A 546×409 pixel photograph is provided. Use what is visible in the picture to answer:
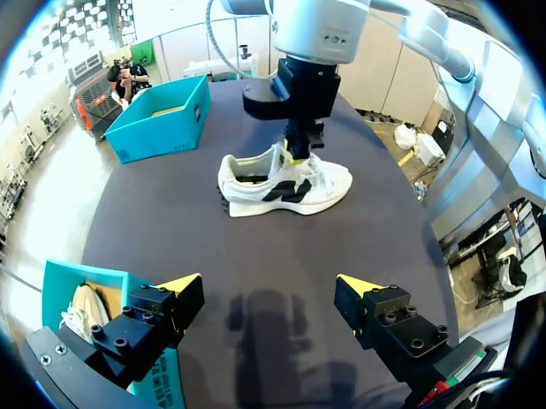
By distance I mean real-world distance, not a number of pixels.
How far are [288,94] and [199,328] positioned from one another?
1.240 feet

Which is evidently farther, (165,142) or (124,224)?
(165,142)

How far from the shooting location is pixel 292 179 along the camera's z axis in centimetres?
34.3

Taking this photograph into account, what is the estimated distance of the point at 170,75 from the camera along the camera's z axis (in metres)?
1.835

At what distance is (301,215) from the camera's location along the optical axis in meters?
0.392

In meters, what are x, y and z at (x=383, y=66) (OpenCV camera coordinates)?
(1.399, -1.736, 1.552)

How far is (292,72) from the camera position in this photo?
0.167 meters

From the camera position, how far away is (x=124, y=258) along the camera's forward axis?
313 mm

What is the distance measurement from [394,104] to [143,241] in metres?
3.020

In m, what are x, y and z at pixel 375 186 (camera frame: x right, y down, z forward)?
(0.274, -0.048, 0.448)

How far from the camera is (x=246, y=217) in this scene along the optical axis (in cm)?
38.6

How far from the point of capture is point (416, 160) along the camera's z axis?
1.794 metres

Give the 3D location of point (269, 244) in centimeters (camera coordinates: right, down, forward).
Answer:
(-0.8, 7.6, 35.4)

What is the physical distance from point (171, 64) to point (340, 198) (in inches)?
107.46

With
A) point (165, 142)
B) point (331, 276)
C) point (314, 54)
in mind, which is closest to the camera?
point (314, 54)

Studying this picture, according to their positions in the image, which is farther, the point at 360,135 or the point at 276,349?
the point at 360,135

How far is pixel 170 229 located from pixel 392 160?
2.224 ft

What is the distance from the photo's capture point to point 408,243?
35.4cm

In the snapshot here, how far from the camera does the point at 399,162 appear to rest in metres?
1.716

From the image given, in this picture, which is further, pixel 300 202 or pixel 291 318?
pixel 300 202

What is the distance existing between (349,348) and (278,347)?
5.01 inches

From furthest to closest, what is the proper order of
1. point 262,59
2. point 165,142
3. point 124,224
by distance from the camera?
point 262,59
point 165,142
point 124,224

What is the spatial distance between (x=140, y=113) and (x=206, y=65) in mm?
1382
